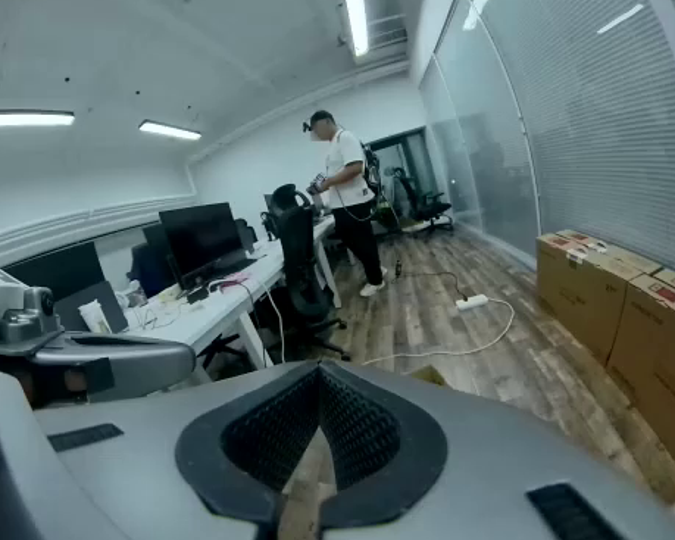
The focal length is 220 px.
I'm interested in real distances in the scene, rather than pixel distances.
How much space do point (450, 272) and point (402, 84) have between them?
3.512 metres

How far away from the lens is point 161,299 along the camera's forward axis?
1119 mm

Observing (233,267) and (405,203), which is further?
(405,203)

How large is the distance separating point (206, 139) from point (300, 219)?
4.277 m

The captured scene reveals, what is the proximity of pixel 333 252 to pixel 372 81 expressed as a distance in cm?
330.1

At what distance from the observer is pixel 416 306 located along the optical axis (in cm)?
177.6

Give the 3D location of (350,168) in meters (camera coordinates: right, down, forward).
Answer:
(0.113, -0.819, 1.691)

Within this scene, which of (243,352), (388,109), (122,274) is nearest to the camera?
(243,352)

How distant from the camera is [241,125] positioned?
3603 millimetres

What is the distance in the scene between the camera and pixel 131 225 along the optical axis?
2777 millimetres

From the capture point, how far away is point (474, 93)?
1.596 metres

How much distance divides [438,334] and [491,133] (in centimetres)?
186.3

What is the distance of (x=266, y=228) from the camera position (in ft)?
7.376

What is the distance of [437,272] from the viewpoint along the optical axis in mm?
2212

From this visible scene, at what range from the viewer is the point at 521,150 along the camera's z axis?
1.327 m

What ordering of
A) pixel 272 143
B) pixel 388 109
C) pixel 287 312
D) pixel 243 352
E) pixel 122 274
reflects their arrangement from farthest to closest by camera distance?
pixel 272 143 > pixel 388 109 > pixel 122 274 > pixel 243 352 > pixel 287 312

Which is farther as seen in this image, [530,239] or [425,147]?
[425,147]

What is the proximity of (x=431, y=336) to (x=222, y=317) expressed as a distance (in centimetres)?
125.9

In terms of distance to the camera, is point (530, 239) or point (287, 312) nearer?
point (287, 312)

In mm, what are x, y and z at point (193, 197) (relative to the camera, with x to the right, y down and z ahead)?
(-3060, -1494, 4047)

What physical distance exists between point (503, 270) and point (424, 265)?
865 millimetres

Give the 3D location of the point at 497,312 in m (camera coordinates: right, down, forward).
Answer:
(1.100, 0.309, 1.363)

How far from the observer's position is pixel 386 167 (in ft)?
13.233
